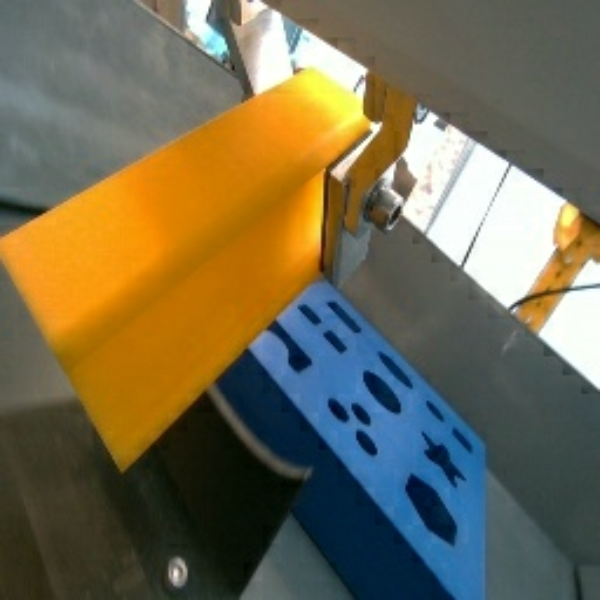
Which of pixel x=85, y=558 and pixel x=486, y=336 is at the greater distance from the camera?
pixel x=486, y=336
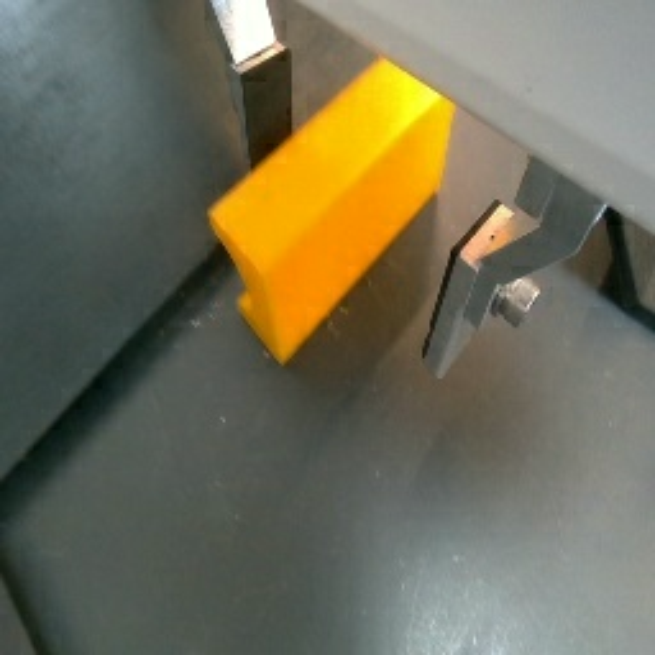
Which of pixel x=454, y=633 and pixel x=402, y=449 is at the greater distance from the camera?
pixel x=402, y=449
